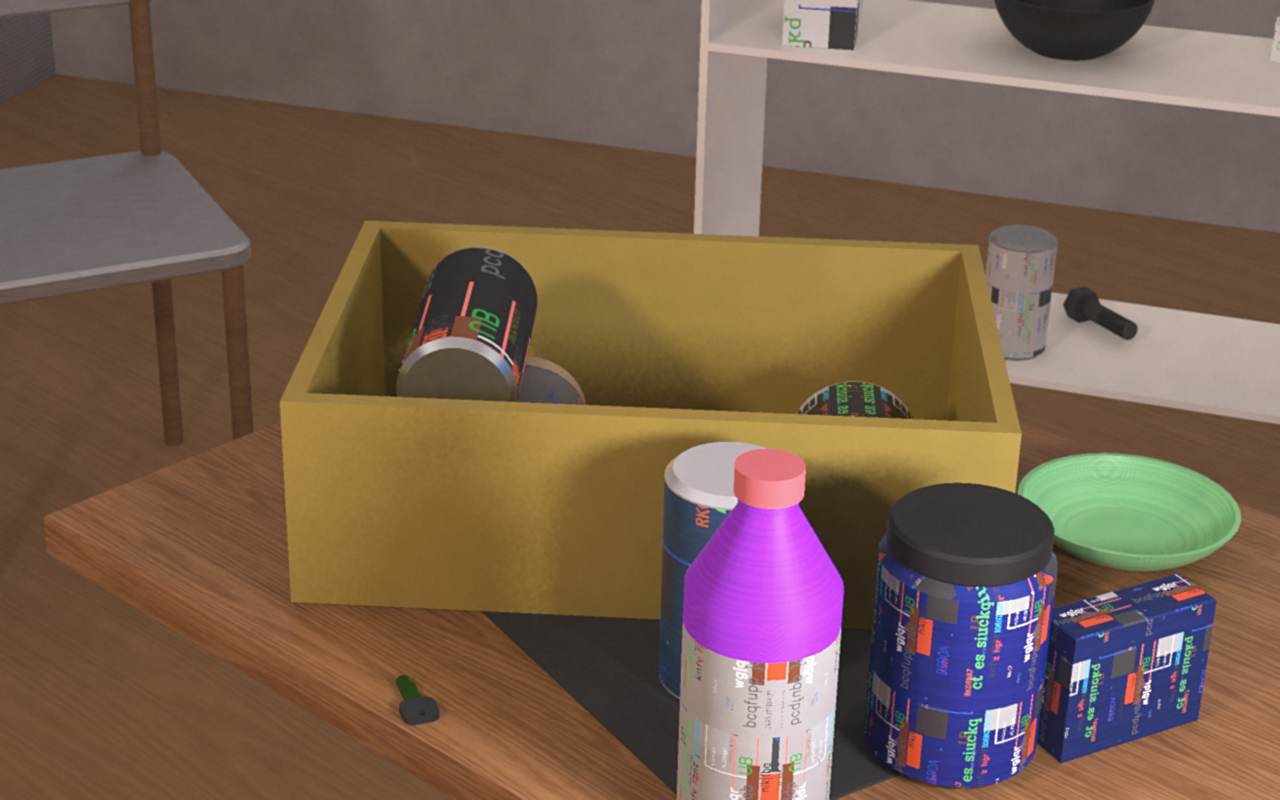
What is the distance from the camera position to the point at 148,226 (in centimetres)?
283.8

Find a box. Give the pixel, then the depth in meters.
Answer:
(1124, 666), 1.050 meters

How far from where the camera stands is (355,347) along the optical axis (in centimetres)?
127.7

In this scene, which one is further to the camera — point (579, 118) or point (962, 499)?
point (579, 118)

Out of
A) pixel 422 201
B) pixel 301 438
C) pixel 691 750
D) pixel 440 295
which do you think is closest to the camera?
pixel 691 750

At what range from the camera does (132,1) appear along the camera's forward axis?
298.7 centimetres

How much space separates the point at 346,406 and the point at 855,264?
368 millimetres

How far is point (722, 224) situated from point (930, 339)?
0.91m

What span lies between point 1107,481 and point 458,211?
3.00 m

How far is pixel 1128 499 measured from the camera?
1.29 meters

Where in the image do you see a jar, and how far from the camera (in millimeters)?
(960,635), 990 millimeters

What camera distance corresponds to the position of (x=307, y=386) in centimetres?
113.9

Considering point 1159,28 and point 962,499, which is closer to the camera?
point 962,499

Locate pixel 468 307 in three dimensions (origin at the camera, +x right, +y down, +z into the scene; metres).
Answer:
(-0.094, -0.050, 1.189)

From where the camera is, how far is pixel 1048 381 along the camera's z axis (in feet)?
6.96

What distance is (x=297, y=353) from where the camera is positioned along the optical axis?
359.2 centimetres

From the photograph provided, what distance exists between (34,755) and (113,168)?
0.88m

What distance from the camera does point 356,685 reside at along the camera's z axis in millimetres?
1106

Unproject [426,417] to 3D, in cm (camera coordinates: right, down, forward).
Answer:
(-11.0, 0.9, 112.2)
